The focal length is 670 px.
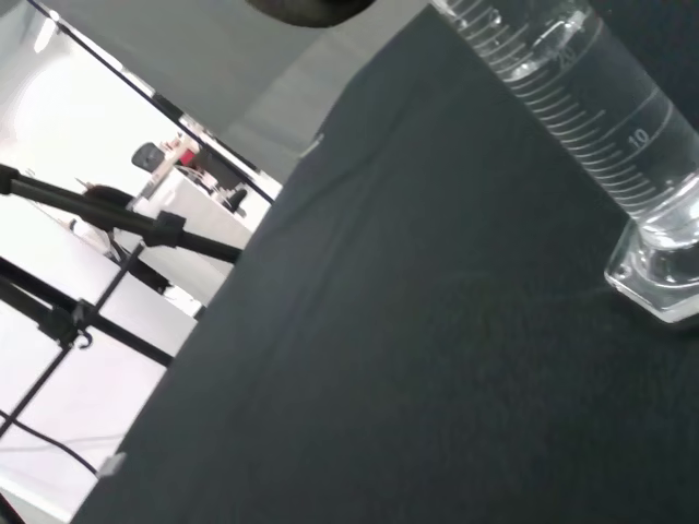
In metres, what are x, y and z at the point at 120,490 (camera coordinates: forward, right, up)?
(0.477, -0.164, -0.162)

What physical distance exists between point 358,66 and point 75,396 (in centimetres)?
130.8

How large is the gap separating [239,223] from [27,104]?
5.459 meters

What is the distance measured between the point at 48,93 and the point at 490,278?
7843 mm

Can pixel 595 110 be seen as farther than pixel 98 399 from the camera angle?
No

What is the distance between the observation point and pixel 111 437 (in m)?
2.068

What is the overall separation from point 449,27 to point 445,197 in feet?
1.055

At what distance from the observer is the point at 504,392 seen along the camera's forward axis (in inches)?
8.52

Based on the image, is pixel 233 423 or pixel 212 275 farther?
pixel 212 275

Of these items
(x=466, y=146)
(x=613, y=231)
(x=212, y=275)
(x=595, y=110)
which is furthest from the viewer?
(x=212, y=275)

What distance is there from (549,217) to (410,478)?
0.115m

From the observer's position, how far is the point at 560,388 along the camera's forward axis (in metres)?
0.197

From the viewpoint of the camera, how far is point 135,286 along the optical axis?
259.9 cm

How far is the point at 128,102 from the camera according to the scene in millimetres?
7355

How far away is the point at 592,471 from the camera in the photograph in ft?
0.557

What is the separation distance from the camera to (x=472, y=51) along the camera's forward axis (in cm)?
51.2

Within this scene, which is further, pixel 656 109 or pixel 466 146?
pixel 466 146

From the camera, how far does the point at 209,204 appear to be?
2626 millimetres

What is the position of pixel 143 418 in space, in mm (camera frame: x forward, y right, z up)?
(559, -174, -130)

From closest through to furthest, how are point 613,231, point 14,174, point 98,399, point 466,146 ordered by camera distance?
point 613,231 < point 466,146 < point 14,174 < point 98,399

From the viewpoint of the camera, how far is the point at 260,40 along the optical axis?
2041 millimetres

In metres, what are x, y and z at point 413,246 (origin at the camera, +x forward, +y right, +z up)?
(0.352, 0.032, 0.009)

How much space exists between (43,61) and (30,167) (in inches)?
48.85
